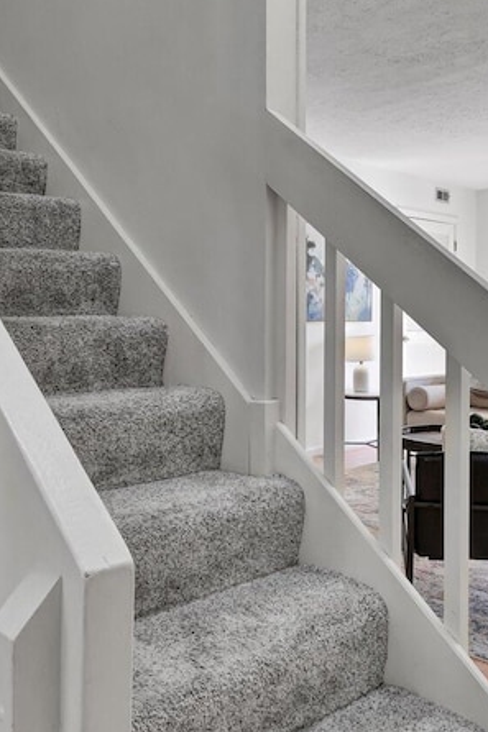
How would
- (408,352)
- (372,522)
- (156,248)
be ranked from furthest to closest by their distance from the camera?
(408,352)
(372,522)
(156,248)

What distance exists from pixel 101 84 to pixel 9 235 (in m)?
0.55

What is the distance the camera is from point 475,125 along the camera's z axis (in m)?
5.22

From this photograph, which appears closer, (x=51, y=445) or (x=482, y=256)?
(x=51, y=445)

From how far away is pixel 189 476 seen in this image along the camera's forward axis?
1.85 metres

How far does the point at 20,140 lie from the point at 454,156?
442cm

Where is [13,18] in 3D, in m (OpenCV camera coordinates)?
(-0.83, -1.26, 2.79)

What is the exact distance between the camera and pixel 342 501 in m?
1.72

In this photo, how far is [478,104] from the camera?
4.67 metres

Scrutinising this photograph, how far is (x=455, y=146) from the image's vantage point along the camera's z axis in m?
5.89

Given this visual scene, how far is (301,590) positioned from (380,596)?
161mm

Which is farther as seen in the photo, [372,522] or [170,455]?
[372,522]

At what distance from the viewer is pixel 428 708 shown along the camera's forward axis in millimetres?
1503

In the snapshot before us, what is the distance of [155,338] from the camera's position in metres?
2.12

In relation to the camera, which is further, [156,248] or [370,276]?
[156,248]

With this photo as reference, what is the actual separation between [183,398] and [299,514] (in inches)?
15.7

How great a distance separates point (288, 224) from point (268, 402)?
43cm

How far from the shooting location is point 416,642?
5.08 feet

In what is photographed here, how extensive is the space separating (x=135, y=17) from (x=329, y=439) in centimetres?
132

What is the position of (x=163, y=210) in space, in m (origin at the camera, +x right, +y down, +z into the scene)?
(-0.22, -0.44, 2.17)

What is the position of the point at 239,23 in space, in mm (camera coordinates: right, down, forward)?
(-11, -816, 1820)

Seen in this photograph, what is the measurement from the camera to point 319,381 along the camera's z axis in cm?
636

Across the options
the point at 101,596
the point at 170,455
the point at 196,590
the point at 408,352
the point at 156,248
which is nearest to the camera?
the point at 101,596
